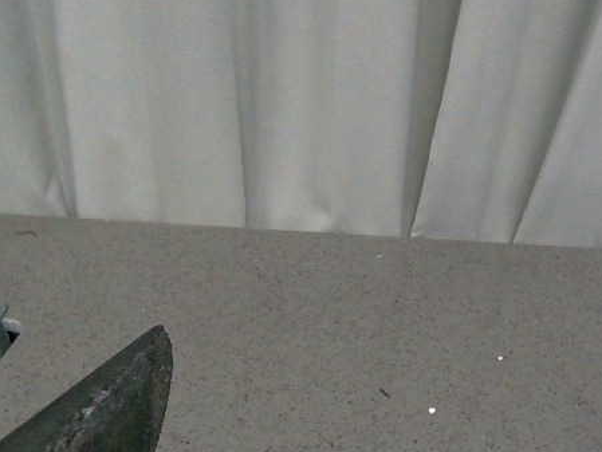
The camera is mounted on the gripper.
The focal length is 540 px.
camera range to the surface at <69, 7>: 535 mm
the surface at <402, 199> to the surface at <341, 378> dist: 241 mm
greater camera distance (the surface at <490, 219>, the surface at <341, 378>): the surface at <490, 219>
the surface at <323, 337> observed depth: 489 mm
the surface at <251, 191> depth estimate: 631 mm
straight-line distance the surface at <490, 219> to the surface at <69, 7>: 496 mm
